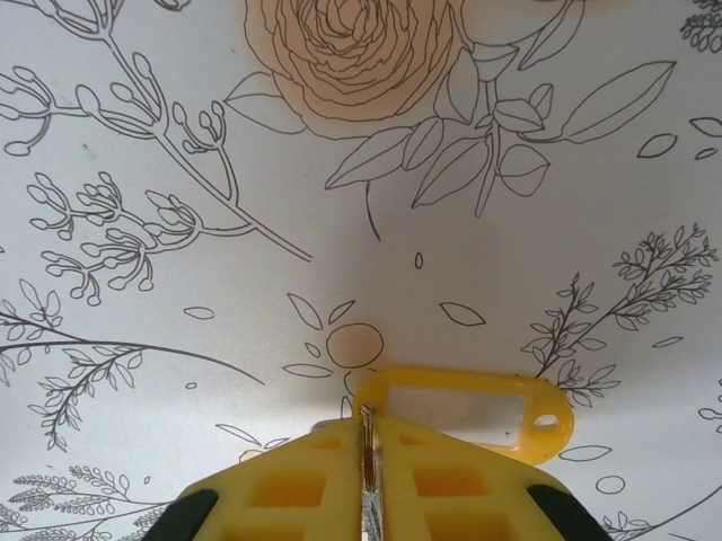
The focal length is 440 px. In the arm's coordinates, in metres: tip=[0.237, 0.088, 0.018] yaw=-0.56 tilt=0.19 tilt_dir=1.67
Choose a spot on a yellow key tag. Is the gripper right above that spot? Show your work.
Yellow key tag: pixel (420, 395)
Spot straight below the gripper: (373, 414)
Offset right in the image: about 0.011 m
Offset up in the image: about 0.006 m
Image right, in the arm's axes = (cos(yaw), sin(yaw)) = (cos(-0.56), sin(-0.56)) = (0.847, -0.531)
Image up, in the arm's axes = (-sin(yaw), cos(yaw)) = (0.531, 0.847)
Move = offset right * image right + offset up * image up = 0.011 * (0.847, -0.531) + 0.006 * (0.531, 0.847) = (0.013, -0.001) m
Goal = tip + move = (0.237, 0.088) + (0.013, -0.001) = (0.250, 0.087) m
Length of the move = sqrt(0.013^2 + (-0.001)^2) = 0.013 m
Lined up (within 0.02 m)? 0.013 < 0.02, so yes
